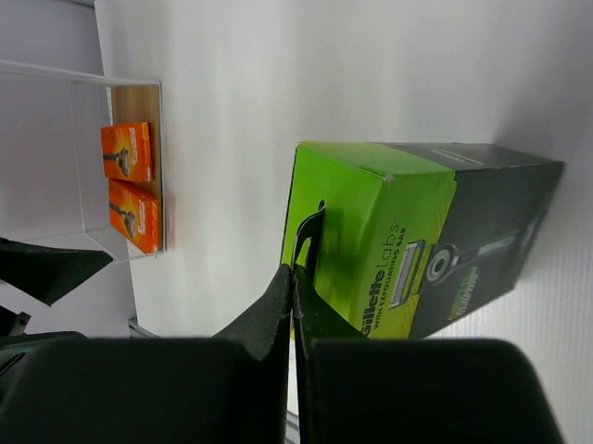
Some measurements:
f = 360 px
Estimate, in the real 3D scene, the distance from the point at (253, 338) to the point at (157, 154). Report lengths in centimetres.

60.5

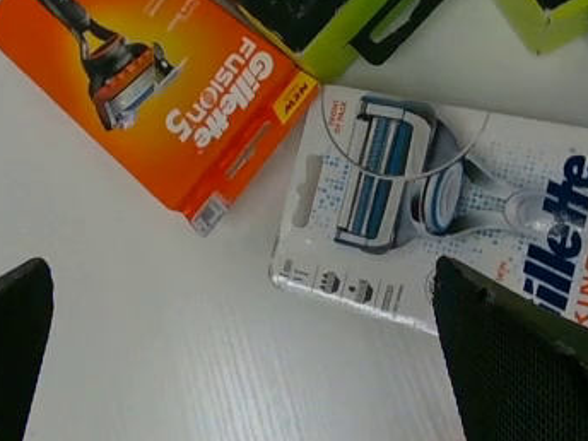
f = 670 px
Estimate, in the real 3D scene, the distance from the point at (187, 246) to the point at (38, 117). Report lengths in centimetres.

13.0

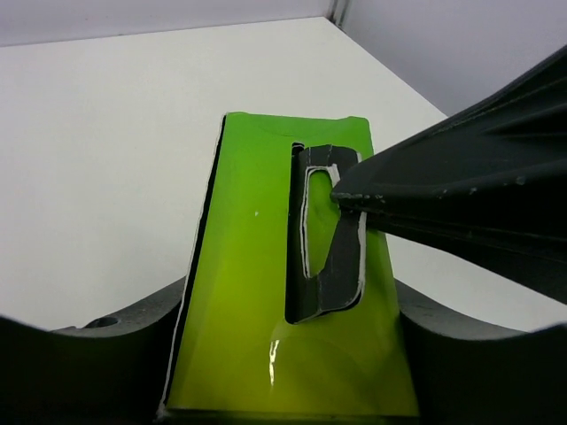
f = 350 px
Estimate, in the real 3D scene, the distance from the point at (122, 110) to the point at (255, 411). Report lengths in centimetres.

38.7

